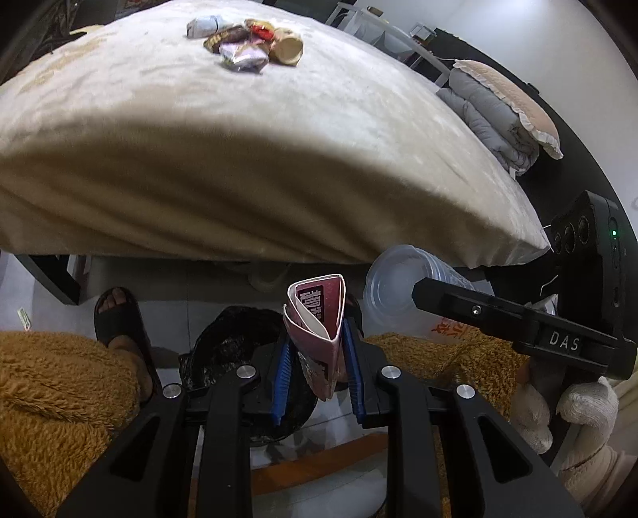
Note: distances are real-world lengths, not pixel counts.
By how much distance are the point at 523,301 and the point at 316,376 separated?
158.2cm

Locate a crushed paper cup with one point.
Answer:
[287, 49]

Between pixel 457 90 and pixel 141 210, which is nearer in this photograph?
pixel 141 210

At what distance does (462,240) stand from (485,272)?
1.241 metres

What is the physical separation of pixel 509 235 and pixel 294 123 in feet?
1.766

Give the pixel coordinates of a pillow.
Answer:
[526, 105]

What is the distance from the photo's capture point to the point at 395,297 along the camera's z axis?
0.506 ft

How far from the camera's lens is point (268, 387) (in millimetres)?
73

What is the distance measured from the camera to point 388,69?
1.923 ft

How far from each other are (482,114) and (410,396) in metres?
1.428

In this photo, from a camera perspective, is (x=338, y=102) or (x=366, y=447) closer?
(x=338, y=102)

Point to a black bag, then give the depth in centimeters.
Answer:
(239, 351), 50.7 centimeters

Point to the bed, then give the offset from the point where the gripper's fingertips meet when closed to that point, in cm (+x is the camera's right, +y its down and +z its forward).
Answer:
(279,140), offset (-2.9, -12.6, 3.0)

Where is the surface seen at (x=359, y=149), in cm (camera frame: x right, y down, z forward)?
(3.4, -10.3, 19.8)

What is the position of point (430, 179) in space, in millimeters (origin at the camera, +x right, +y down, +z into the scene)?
(127, -101, 254)

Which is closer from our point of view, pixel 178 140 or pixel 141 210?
pixel 178 140

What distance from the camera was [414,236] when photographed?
0.336 m

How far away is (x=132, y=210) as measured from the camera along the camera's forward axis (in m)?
0.168

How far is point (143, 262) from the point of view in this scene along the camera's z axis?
0.492 metres

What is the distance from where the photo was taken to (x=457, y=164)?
0.378m

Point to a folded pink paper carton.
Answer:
[317,319]

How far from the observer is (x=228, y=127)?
14.0 cm
